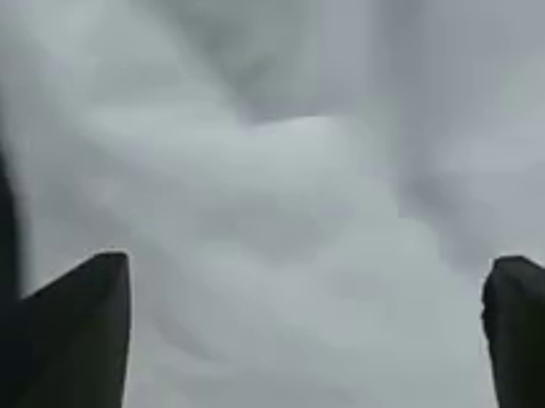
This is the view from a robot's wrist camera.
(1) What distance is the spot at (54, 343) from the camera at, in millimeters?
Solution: It's about 77 millimeters away.
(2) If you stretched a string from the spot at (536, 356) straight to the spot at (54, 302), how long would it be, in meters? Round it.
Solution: Roughly 0.05 meters in a straight line.
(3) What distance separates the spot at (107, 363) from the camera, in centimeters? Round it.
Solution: About 9 centimeters from the camera.
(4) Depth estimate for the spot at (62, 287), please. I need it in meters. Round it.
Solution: That's 0.09 meters.
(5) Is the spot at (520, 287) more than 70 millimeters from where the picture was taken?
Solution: Yes
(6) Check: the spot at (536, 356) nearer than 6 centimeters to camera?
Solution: No
